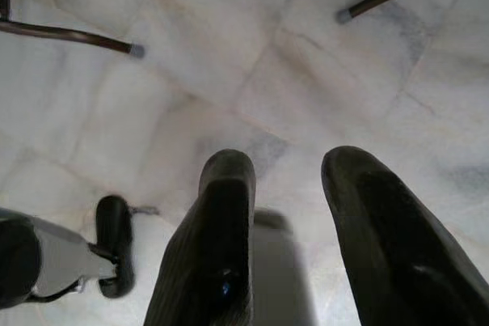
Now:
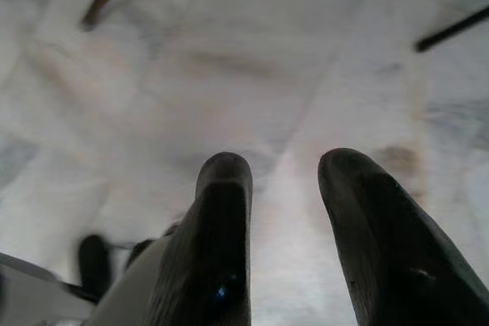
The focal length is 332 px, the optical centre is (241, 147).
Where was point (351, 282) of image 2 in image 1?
on the gripper
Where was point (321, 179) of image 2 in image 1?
on the gripper
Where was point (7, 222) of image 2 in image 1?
out of view
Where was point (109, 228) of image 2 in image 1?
hidden
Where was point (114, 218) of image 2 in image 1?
hidden
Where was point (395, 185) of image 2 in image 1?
on the gripper
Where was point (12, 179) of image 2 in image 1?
out of view
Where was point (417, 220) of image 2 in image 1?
on the gripper
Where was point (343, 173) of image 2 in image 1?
on the gripper
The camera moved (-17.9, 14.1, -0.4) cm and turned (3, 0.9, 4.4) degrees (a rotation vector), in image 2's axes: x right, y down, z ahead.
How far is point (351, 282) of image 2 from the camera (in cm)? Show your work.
In image 1: it moves with the camera, so can't triangulate
Estimated depth: about 7.4 cm
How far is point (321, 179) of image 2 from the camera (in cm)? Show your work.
In image 1: it moves with the camera, so can't triangulate
Estimated depth: about 10.0 cm
